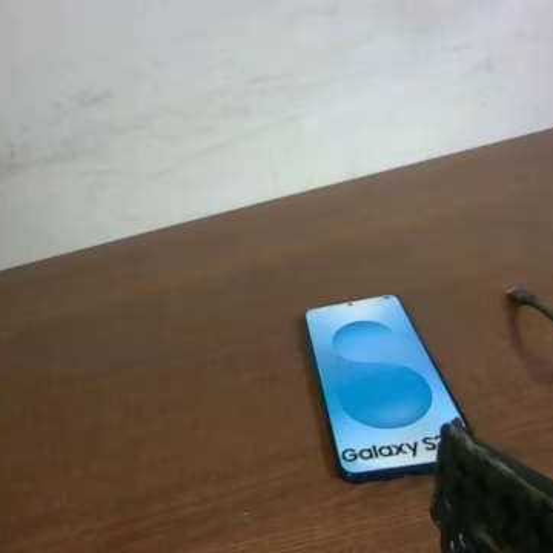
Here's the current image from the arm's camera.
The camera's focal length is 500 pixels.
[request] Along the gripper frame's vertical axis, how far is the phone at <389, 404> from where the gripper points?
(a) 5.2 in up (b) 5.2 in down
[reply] b
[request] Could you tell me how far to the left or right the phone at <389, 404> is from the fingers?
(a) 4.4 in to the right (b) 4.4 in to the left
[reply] a
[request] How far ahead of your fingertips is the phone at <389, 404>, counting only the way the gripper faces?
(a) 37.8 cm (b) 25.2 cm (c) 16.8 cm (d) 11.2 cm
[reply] c
